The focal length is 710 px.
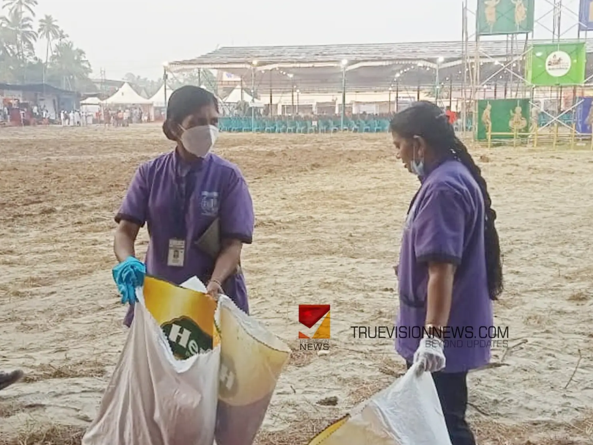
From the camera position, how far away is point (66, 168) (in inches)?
606

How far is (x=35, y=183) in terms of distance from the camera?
12.8m

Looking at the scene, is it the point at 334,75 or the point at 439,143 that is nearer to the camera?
the point at 439,143

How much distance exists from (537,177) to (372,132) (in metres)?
19.6

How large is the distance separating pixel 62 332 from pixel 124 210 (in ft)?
8.55

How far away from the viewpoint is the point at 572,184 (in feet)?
41.2

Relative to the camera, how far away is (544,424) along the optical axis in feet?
11.6

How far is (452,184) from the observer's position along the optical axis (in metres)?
2.30

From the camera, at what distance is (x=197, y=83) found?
45284 mm

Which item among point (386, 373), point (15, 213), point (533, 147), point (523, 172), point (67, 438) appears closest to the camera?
point (67, 438)

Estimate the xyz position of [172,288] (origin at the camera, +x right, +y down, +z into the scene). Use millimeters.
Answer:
(-428, 228, 2442)

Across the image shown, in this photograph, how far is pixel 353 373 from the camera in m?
4.24

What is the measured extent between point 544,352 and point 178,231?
284cm

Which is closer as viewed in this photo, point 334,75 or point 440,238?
point 440,238

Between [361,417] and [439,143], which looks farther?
[439,143]

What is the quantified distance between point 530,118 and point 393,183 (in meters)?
10.2

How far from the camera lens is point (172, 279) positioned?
9.14ft

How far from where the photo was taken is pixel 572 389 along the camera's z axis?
3.98m

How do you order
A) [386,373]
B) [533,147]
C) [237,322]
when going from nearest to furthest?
[237,322] < [386,373] < [533,147]

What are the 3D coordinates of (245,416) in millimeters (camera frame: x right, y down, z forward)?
(-173, 652, 2383)

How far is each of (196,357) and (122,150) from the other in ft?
62.3

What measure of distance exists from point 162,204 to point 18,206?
850 cm

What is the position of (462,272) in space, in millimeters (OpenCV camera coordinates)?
(561, 169, 2428)
